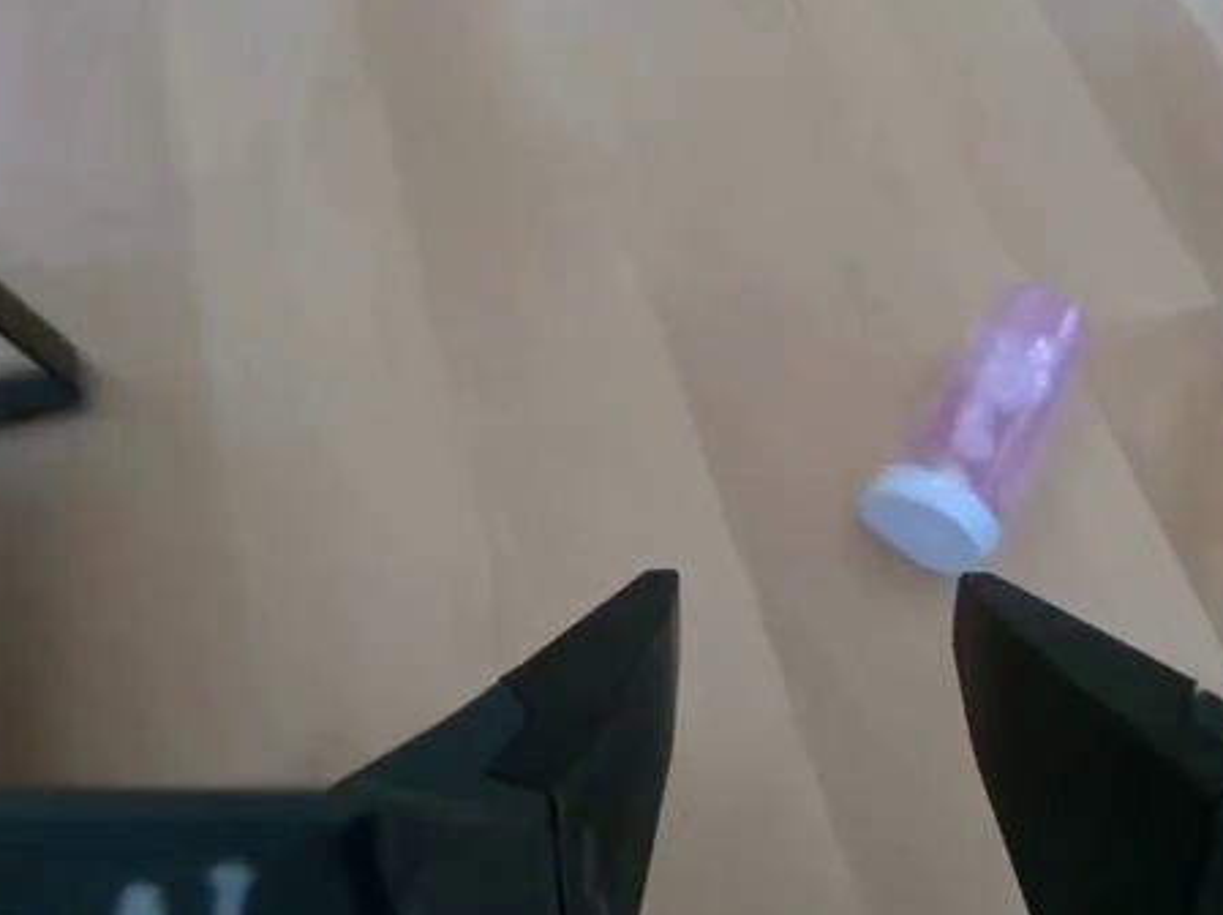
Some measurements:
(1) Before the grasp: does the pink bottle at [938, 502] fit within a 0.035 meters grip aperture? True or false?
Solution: True.
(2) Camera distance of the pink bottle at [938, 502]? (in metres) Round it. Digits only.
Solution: 0.17
